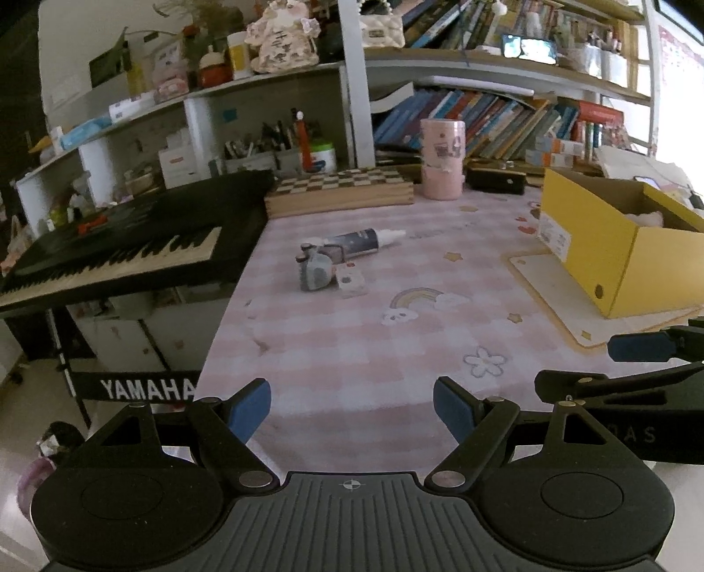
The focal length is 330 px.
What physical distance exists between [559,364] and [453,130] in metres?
0.478

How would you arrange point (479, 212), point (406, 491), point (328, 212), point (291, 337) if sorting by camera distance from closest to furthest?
point (406, 491), point (291, 337), point (479, 212), point (328, 212)

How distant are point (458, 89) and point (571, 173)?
44.3 cm

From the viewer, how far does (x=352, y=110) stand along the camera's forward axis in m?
0.628

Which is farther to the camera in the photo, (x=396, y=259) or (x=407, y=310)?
(x=396, y=259)

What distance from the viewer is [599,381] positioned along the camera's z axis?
0.376ft

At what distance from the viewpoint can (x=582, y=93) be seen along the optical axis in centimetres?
77.8

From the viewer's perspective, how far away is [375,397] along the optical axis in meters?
0.261

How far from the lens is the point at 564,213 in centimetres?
37.0

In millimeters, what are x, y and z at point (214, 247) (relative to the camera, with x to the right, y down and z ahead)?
(-233, -93, 509)

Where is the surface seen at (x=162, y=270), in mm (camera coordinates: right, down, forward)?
(-325, -55, 490)

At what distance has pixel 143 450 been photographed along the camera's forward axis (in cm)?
6.2

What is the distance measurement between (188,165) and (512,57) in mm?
885

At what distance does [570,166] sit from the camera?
0.725m

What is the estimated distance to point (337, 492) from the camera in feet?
0.186

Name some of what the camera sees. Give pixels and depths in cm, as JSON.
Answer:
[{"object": "small grey camera-shaped toy", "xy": [315, 269], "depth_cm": 37.4}, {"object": "little white box", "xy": [352, 282], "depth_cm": 37.7}, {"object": "dark bottle", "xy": [352, 242], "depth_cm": 43.6}]

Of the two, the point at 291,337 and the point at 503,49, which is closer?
the point at 291,337

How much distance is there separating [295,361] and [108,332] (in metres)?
1.137
